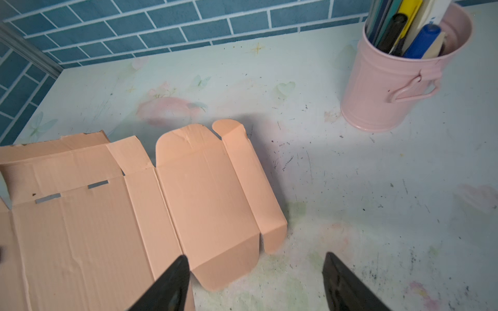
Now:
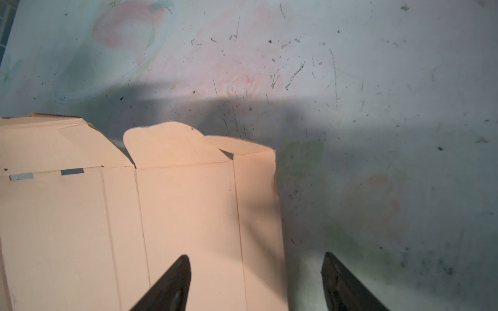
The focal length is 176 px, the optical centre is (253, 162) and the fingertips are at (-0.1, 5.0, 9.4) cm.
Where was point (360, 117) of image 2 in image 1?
[324, 190]
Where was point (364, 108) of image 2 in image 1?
[326, 185]
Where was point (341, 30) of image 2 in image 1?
[311, 142]
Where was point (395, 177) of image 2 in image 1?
[345, 224]
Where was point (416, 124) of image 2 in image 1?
[352, 196]
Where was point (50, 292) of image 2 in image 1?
out of view
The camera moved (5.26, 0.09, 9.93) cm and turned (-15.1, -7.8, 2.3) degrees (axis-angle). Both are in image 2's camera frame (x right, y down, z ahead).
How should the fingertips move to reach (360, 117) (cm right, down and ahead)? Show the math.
In image 1: (324, 190)
Lens distortion: small, but non-square pixels can throw off triangulation
Depth by eye ≈ 13.7 cm
Right of the camera ≈ 8.3 cm
Down from the camera ≈ -3.3 cm
Offset = (right, down, depth) - fingertips = (8.3, -3.3, 13.7) - (-0.1, 5.0, 9.4) = (8.4, -8.3, 4.3) cm
Is that point where the fingertips would close? no
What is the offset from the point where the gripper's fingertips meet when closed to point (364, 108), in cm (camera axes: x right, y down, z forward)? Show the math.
In image 1: (326, 185)
Lens distortion: small, but non-square pixels can throw off triangulation
Depth by eye ≈ 13.7 cm
Right of the camera ≈ 8.6 cm
Down from the camera ≈ -4.0 cm
Offset = (right, down, depth) - fingertips = (8.6, -4.0, 13.7) - (-0.1, 5.0, 9.4) = (8.7, -9.0, 4.3) cm
Is that point where the fingertips would close? no
